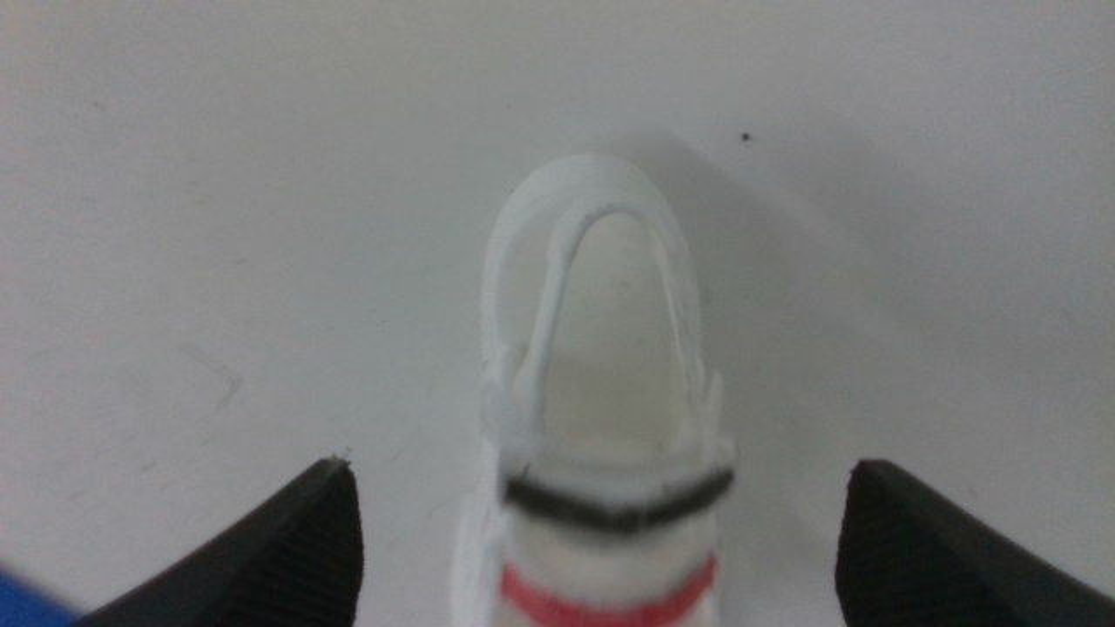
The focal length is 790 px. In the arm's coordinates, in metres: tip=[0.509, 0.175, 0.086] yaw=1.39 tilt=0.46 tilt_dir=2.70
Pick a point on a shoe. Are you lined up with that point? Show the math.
Shoe: pixel (600, 434)
Spot straight below the gripper: (555, 488)
Gap right in the image ≈ 0.011 m
Gap up in the image ≈ 0.011 m
Image right, in the arm's axes = (cos(yaw), sin(yaw)) = (cos(1.39), sin(1.39)) = (0.180, 0.984)
Image up, in the arm's axes = (-sin(yaw), cos(yaw)) = (-0.984, 0.180)
Move = gap right · image right + gap up · image up = 0.011 · (0.180, 0.984) + 0.011 · (-0.984, 0.180) = (-0.009, 0.013) m
Target = tip + move = (0.509, 0.175) + (-0.009, 0.013) = (0.500, 0.188) m
Length of the move = √((-0.009)² + 0.013²) = 0.016 m
Lined up (within 0.02 m)? 0.016 < 0.02, so yes
